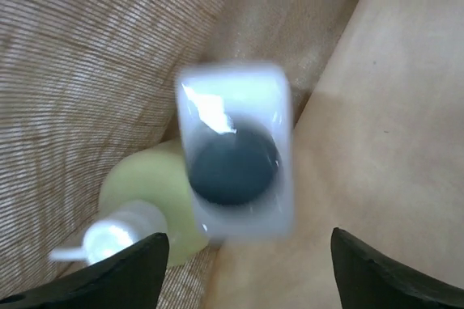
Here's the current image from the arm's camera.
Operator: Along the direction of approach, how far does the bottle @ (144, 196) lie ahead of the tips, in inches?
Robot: About 1.2 in, forward only.
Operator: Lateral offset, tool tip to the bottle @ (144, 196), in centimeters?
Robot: About 5.7 cm to the left.
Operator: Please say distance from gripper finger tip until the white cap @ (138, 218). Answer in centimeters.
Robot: About 5.2 cm.
